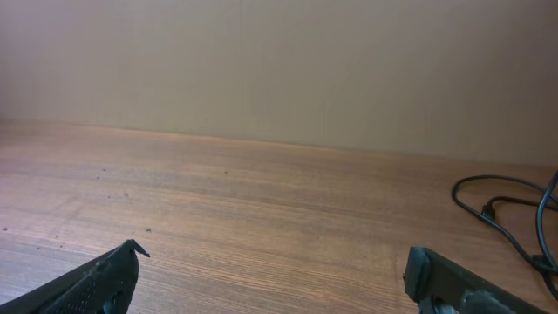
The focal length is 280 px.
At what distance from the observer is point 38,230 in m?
0.38

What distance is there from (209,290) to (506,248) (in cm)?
36.4

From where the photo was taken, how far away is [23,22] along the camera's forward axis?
2.149 feet

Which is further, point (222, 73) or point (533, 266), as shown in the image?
point (222, 73)

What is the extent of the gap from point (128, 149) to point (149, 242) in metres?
0.32

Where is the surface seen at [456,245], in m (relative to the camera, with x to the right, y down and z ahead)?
(0.229, 0.113, 0.356)

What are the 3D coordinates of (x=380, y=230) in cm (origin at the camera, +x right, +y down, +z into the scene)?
(14.1, 10.1, 38.1)

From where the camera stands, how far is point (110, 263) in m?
0.08

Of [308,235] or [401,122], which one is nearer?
[308,235]

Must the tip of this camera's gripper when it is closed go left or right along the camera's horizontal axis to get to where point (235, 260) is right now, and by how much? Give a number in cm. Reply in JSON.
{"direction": "left", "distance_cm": 4.7}

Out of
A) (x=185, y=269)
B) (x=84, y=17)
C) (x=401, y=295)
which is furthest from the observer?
(x=84, y=17)

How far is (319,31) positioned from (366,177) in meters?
0.29

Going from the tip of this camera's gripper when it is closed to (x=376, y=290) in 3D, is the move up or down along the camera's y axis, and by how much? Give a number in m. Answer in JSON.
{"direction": "down", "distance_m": 0.107}

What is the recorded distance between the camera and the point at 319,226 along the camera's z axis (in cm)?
38.8

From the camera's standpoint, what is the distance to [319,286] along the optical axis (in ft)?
0.99

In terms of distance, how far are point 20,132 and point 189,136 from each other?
431 mm

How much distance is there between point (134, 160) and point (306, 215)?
0.37 m

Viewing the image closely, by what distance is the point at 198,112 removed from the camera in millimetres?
661

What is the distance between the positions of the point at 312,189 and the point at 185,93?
0.38 meters

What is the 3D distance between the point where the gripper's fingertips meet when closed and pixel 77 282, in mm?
55

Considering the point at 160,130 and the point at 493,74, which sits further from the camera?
the point at 160,130

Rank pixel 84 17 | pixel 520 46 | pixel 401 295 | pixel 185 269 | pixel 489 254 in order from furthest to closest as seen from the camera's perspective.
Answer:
pixel 84 17 → pixel 520 46 → pixel 489 254 → pixel 185 269 → pixel 401 295

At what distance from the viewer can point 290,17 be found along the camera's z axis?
1.761ft

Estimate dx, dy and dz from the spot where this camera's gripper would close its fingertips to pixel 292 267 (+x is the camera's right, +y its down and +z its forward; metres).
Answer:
(0.019, 0.093, 0.230)

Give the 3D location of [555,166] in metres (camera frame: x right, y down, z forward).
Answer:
(0.546, 0.019, 0.548)

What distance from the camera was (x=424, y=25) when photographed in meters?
0.50

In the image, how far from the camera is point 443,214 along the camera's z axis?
0.41 metres
